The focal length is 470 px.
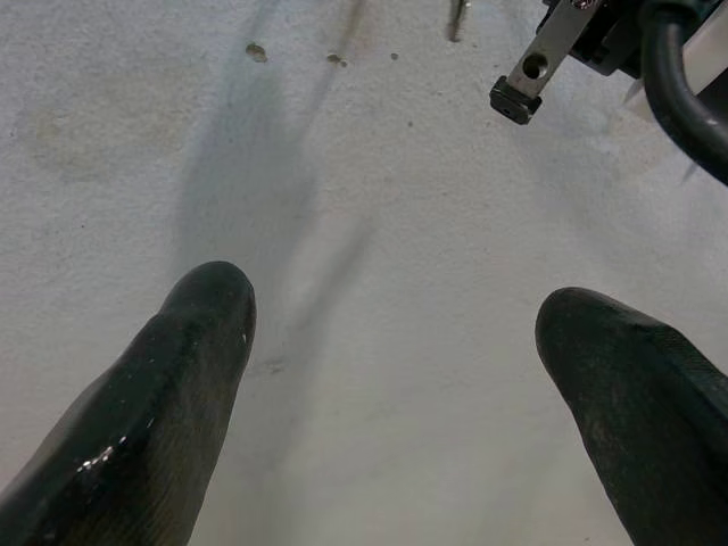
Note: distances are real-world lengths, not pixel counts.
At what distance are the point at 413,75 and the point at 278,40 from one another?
0.062 metres

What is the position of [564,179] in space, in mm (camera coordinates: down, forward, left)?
(-56, 268, -114)

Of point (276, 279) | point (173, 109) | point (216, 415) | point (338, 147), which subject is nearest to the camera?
point (216, 415)

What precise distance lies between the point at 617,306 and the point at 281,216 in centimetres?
17.8

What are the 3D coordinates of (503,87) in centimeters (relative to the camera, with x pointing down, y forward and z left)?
(-5.7, 14.1, -4.1)

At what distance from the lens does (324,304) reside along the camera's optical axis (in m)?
0.274

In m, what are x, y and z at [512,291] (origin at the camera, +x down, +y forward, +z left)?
(0.012, 0.309, -0.096)

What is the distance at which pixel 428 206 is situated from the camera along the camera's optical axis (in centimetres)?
25.4

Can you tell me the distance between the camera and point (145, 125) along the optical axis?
192mm

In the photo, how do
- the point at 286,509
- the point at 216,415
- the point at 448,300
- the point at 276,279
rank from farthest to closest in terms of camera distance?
the point at 286,509 > the point at 448,300 > the point at 276,279 > the point at 216,415

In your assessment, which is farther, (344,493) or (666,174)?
(344,493)

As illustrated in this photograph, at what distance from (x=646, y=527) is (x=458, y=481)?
400 mm

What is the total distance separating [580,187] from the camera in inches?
10.81

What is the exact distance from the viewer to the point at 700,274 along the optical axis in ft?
1.155

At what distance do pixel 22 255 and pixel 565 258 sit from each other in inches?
11.93

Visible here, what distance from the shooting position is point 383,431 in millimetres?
360

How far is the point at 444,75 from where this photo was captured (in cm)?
21.5

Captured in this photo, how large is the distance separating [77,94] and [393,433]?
0.991 feet

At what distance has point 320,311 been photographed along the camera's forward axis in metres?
0.276

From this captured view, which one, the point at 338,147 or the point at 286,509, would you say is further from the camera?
the point at 286,509

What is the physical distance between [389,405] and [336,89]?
0.229m

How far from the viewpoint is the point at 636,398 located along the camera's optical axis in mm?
71

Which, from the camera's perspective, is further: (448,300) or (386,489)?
(386,489)
